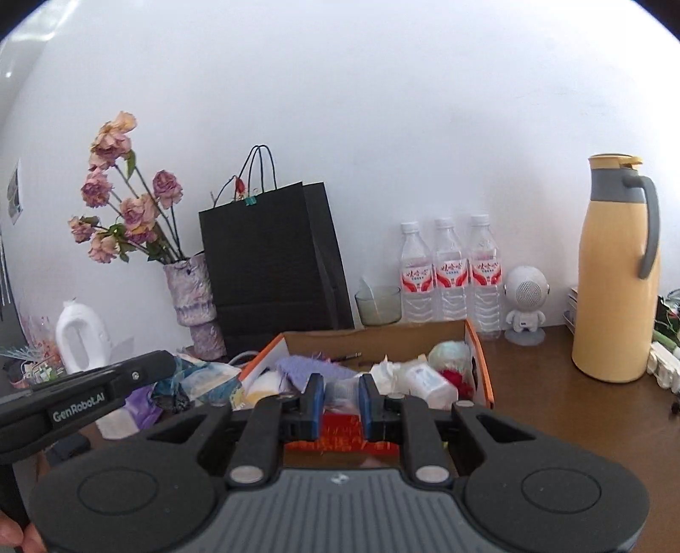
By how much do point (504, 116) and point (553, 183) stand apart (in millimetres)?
150

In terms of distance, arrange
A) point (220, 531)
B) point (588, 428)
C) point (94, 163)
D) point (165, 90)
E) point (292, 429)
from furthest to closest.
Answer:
1. point (165, 90)
2. point (94, 163)
3. point (588, 428)
4. point (292, 429)
5. point (220, 531)

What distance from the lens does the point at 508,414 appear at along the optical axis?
13.47 inches

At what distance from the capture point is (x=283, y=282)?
0.550 m

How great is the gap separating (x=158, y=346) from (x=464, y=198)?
3.019ft

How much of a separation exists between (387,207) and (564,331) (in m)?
0.417

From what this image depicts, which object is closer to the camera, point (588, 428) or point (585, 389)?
point (588, 428)

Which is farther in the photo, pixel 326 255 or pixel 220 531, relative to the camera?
pixel 326 255

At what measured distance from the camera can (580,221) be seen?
454 millimetres

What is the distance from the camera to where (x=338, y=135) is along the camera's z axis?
1.772ft

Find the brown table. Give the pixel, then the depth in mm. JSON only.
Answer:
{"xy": [553, 382], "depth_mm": 371}

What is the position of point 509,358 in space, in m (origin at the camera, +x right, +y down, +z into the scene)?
(0.276, 0.085, 0.463)

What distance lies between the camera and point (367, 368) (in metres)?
0.528

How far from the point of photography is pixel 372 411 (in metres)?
0.098

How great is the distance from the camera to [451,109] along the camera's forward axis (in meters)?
0.464

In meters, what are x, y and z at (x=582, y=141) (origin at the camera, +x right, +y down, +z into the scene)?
(0.450, -0.308, 0.400)

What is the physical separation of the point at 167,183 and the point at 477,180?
0.566 m

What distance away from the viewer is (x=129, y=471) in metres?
0.048
